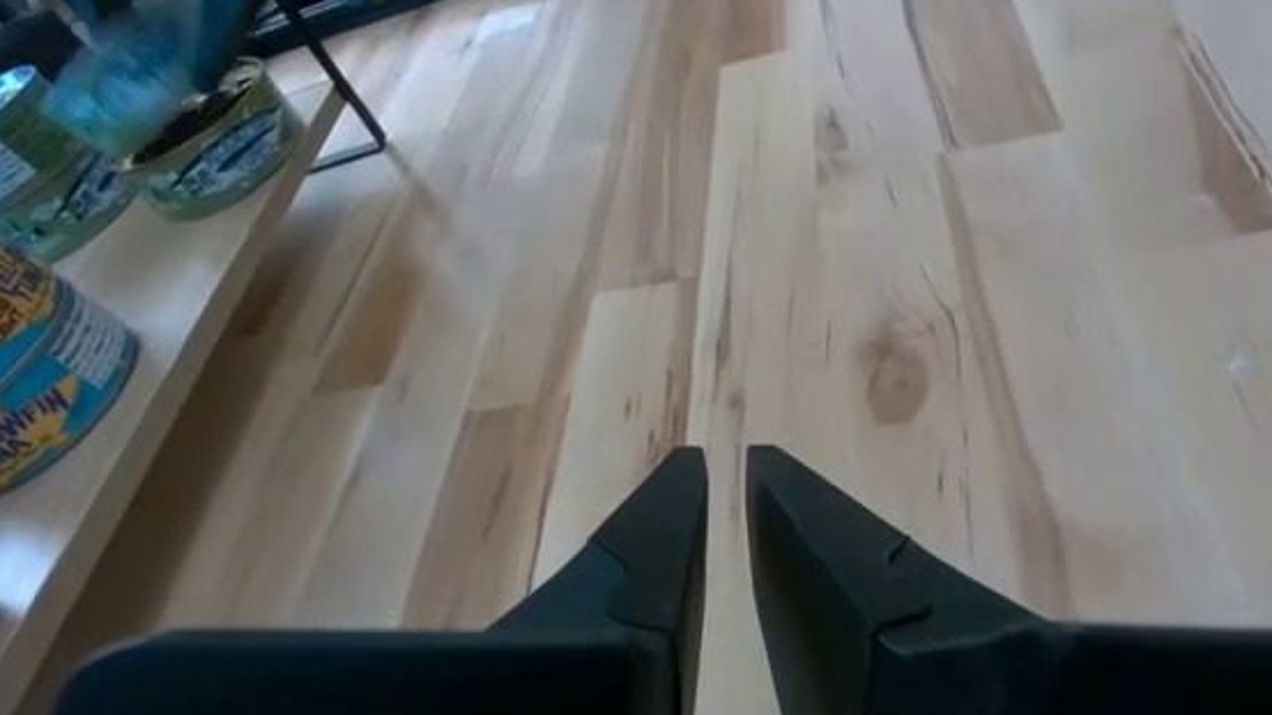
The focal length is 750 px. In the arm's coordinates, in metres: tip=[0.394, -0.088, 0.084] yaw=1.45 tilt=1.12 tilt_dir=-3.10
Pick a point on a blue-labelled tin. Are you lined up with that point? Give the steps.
Blue-labelled tin: pixel (3, 442)
Going straight down, the gripper lands at: (839, 692)
Gap right in the image ≈ -0.259 m
Gap up in the image ≈ 0.088 m
Image right, in the arm's axes = (cos(yaw), sin(yaw)) = (cos(1.45), sin(1.45)) = (0.121, 0.993)
Image up, in the arm's axes = (-sin(yaw), cos(yaw)) = (-0.993, 0.121)
Move = gap right × image right + gap up × image up = -0.259 × (0.121, 0.993) + 0.088 × (-0.993, 0.121) = (-0.119, -0.247) m
Goal = tip + move = (0.394, -0.088) + (-0.119, -0.247) = (0.275, -0.335) m
Length of the move = √((-0.119)² + (-0.247)²) = 0.274 m
Lined up (within 0.02 m)? 0.274 ≥ 0.02, so no
